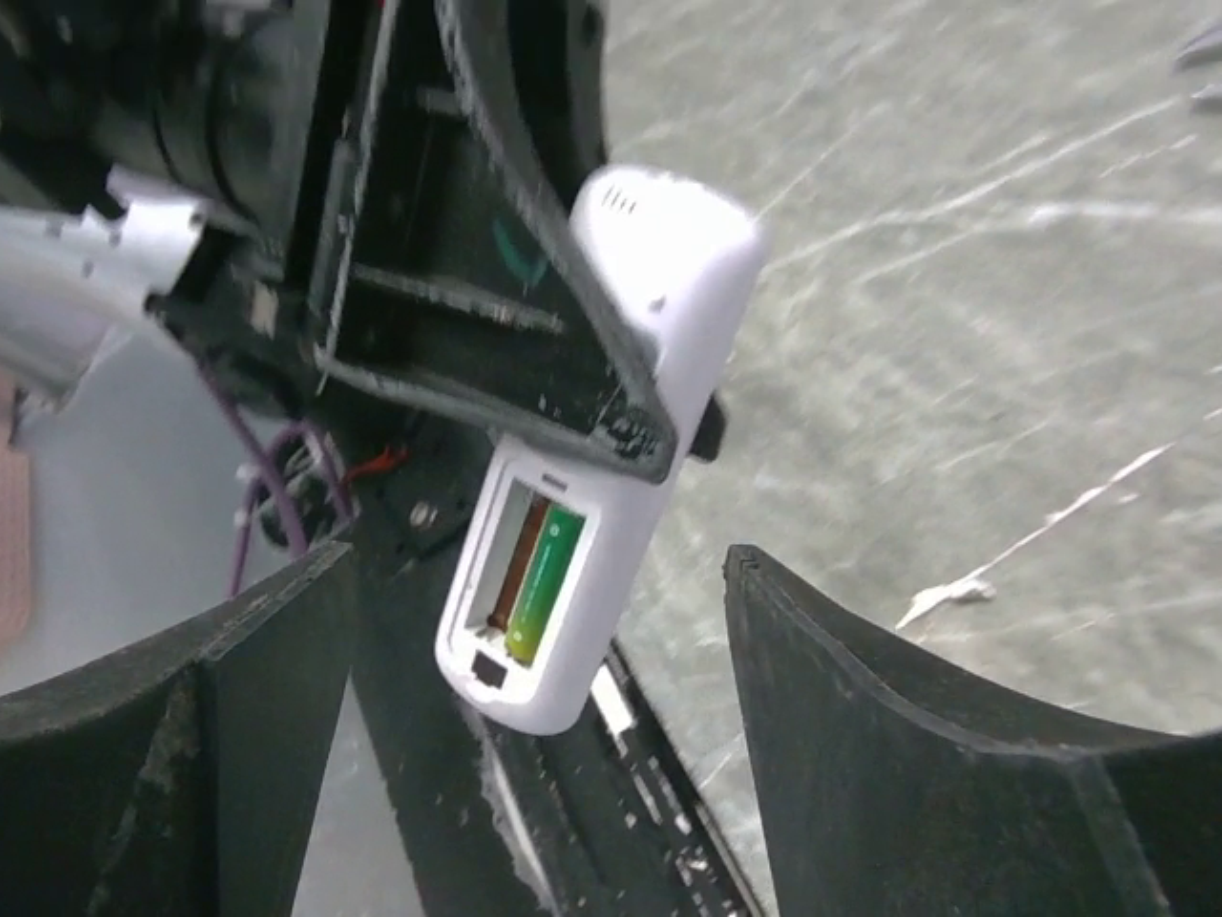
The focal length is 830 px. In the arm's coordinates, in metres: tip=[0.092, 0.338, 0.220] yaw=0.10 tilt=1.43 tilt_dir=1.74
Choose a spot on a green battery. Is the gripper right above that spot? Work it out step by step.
Green battery: at (562, 524)
Going straight down, the gripper lands at: (802, 764)
Gap right in the picture ≈ -0.014 m
Gap up in the picture ≈ 0.025 m
Picture right, in the arm's axes = (cos(yaw), sin(yaw)) = (cos(0.10), sin(0.10)) = (0.995, 0.100)
Picture up, in the arm's axes = (-sin(yaw), cos(yaw)) = (-0.100, 0.995)
Move = gap right × picture right + gap up × picture up = -0.014 × (0.995, 0.100) + 0.025 × (-0.100, 0.995) = (-0.016, 0.023) m
New position = tip + move = (0.092, 0.338) + (-0.016, 0.023) = (0.076, 0.361) m
Length of the move = √((-0.016)² + 0.023²) = 0.028 m
Lined up (within 0.02 m)? 0.028 ≥ 0.02, so no
